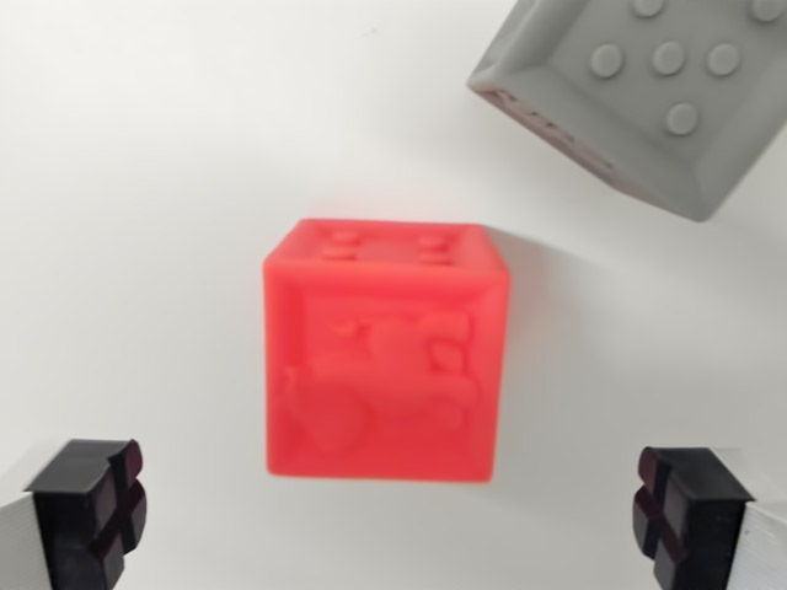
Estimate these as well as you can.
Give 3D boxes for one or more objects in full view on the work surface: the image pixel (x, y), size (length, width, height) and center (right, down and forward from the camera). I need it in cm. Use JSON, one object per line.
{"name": "red rubber block", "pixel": [385, 341], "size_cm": [5.4, 5.3, 5.3], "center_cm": [-0.2, 1.0, 16.6]}

